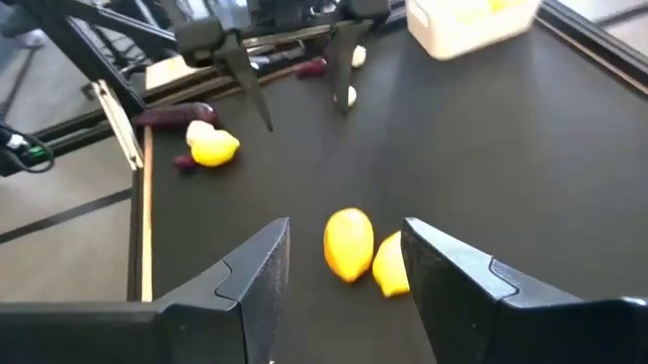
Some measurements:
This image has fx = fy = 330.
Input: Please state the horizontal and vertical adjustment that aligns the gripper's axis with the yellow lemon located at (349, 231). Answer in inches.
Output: right 0.7 inches; down 4.8 inches
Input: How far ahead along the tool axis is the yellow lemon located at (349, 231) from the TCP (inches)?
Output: 8.7 inches
